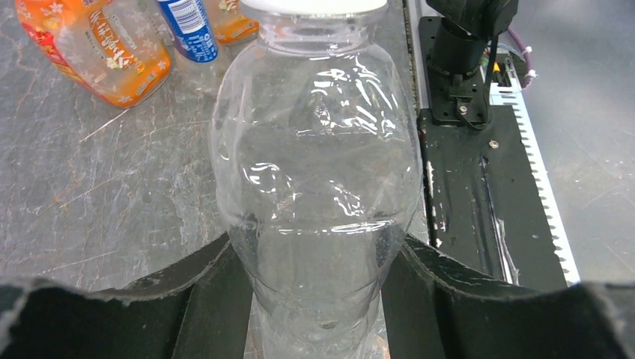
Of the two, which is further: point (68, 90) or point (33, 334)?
point (68, 90)

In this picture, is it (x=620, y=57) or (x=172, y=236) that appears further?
(x=620, y=57)

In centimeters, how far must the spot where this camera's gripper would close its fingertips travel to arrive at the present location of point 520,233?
25.9

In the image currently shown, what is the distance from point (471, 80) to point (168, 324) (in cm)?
43.8

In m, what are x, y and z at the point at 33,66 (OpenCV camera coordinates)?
(-0.418, -0.166, 0.464)

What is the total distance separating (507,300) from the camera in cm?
4.4

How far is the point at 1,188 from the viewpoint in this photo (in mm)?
364

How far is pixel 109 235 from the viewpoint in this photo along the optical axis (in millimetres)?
332

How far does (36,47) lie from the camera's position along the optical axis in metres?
0.485

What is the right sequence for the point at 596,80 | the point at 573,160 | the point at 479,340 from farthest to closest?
the point at 596,80, the point at 573,160, the point at 479,340

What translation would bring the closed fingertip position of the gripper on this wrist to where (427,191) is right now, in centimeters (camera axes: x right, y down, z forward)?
(11.4, -0.7, 19.7)

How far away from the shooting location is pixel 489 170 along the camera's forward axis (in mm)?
353

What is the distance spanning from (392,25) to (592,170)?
1.055ft

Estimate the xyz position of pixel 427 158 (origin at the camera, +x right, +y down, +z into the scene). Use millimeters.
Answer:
(118, -25, 366)

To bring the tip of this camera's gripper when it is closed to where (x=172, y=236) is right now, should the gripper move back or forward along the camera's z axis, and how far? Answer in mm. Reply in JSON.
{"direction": "forward", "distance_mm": 180}

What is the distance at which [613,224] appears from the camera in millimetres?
319

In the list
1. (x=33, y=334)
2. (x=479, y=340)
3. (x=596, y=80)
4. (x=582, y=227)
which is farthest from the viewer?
(x=596, y=80)

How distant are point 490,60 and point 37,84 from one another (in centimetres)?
59.2

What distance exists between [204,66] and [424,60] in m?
0.282

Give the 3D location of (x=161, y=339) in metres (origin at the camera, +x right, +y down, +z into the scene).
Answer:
(-0.028, 0.028, 0.056)

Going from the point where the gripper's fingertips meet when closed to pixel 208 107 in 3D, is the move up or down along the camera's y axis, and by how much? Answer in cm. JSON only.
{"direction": "up", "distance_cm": 11.3}

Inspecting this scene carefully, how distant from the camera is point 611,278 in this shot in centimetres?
29.3

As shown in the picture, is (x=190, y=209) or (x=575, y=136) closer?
(x=190, y=209)

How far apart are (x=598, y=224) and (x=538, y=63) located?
0.753ft

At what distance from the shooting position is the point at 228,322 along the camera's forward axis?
0.312 feet

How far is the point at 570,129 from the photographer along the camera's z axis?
377 mm

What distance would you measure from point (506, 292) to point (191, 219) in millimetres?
325
